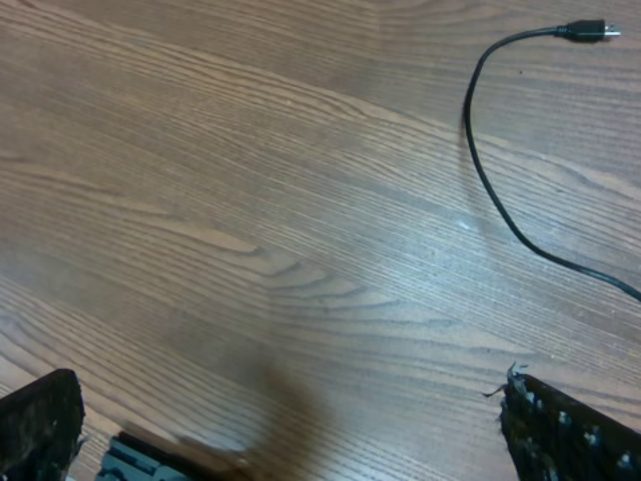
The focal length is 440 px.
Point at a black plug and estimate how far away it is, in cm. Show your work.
Position in the image: (585, 31)
Opposite edges: (557, 31), (618, 31)
Size in pixels = 618 − 557 = 61 px
True size ≈ 5.1 cm
Distance from the camera = focal length × true size / size in pixels = 440 × 5.1 / 61 = 36.8 cm
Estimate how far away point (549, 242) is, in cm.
36.6
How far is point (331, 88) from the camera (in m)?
0.410
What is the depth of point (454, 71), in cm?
39.5
